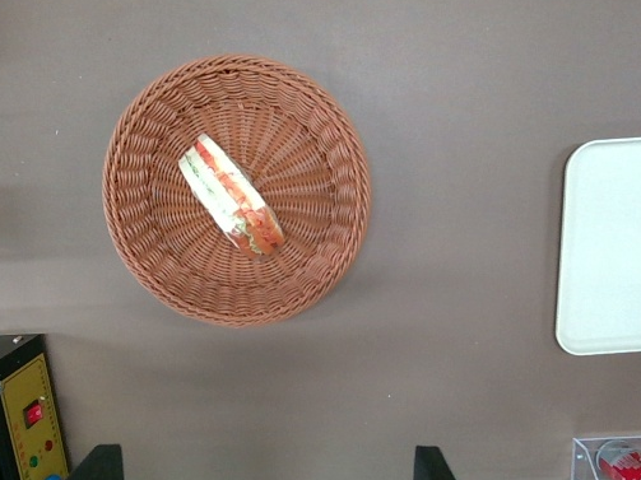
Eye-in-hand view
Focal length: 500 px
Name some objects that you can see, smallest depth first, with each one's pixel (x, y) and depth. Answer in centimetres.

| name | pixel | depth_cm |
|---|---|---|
| wrapped sandwich | [212, 176] | 51.1 |
| round wicker basket | [296, 144] | 56.6 |

